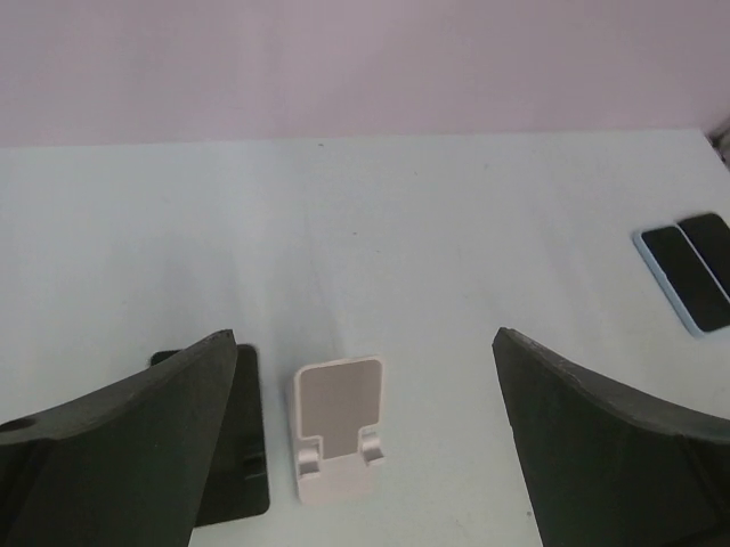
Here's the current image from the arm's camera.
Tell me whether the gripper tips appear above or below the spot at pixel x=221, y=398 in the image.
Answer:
above
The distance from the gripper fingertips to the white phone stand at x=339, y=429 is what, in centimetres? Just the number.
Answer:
21.0
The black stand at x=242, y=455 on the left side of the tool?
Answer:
yes
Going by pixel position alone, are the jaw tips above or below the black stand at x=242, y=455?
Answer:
above
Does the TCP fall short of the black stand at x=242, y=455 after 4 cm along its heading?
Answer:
no
